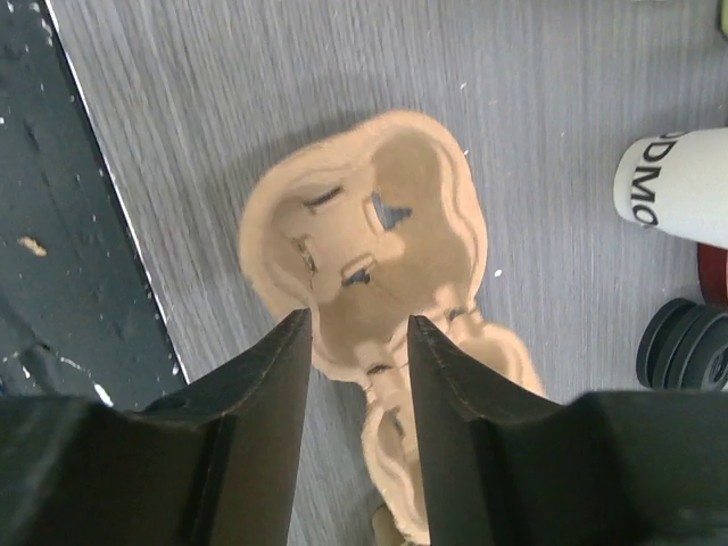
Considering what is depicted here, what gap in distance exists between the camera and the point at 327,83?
0.199 metres

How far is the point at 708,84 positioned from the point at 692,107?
0.91 inches

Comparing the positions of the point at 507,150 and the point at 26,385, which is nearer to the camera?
the point at 26,385

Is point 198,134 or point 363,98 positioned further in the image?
point 363,98

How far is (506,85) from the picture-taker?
0.812 ft

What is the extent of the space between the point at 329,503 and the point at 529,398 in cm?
22.3

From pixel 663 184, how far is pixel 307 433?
0.266 m

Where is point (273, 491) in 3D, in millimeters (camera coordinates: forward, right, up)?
(88, -18, -44)

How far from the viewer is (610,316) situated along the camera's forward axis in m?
0.353

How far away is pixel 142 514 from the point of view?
0.145 feet

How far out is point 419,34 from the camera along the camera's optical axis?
215 mm

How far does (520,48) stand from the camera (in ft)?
0.806

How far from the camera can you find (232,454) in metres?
0.061

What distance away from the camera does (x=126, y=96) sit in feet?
0.541

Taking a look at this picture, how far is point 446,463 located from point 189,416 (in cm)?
4.4

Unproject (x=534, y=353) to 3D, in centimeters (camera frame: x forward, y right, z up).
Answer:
(31.8, 12.1, -5.8)

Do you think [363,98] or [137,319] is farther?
[363,98]

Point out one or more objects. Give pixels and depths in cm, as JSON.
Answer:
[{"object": "tan pulp cup carrier", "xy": [375, 216], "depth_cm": 21.3}]
